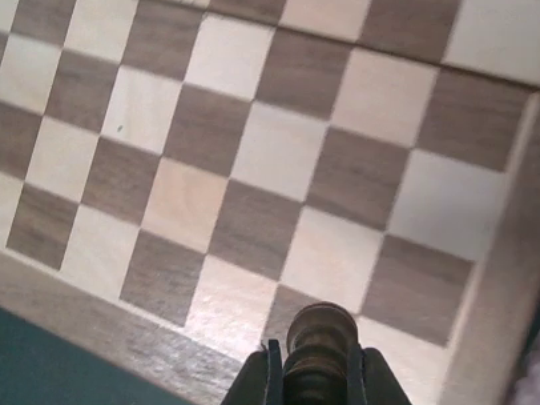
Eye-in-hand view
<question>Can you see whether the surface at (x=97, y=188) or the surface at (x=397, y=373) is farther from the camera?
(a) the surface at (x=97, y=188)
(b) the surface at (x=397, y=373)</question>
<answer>a</answer>
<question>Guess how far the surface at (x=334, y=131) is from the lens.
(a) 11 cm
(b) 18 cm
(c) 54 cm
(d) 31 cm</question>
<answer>b</answer>
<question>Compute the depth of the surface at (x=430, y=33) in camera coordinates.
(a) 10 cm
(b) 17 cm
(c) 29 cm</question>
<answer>b</answer>
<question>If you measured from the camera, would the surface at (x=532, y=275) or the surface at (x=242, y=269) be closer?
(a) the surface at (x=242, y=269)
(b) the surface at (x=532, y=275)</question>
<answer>b</answer>
